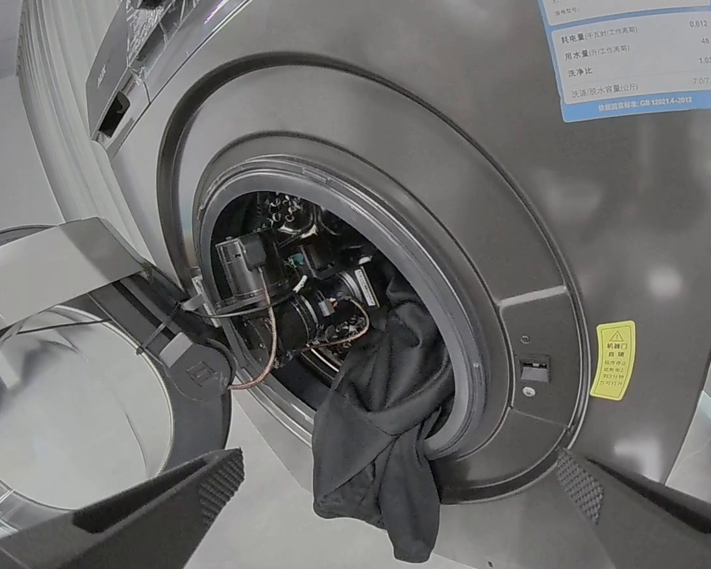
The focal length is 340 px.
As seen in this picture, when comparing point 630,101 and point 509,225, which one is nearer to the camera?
point 630,101

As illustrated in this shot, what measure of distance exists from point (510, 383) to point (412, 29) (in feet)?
0.69

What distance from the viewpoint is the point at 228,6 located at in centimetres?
16.7

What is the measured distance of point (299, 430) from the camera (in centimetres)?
46.9

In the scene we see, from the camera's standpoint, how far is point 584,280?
0.454 ft

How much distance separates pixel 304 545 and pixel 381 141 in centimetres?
71.9

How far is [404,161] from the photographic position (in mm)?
170

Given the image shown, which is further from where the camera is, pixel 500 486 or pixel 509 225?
pixel 500 486

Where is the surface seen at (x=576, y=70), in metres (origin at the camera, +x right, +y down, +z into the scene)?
(0.082, -0.082, 0.098)

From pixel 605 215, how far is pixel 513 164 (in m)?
0.05

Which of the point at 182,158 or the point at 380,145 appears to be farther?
the point at 182,158

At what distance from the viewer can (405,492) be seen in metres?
0.32

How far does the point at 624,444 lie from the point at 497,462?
114 mm

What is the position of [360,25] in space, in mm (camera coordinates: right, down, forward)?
(0, -124, 136)

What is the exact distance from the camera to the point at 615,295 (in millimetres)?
131

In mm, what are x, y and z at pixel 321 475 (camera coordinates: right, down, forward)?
(-41, 206, 337)

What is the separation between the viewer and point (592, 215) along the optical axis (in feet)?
0.40

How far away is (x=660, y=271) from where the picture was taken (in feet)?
0.37

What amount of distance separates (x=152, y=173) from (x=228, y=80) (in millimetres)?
187

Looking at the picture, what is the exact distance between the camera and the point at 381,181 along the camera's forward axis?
0.619ft

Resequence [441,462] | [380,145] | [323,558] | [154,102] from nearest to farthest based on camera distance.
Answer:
[380,145] → [154,102] → [441,462] → [323,558]

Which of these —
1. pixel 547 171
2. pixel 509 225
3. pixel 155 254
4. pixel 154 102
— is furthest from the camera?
pixel 155 254

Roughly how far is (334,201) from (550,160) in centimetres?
12.9
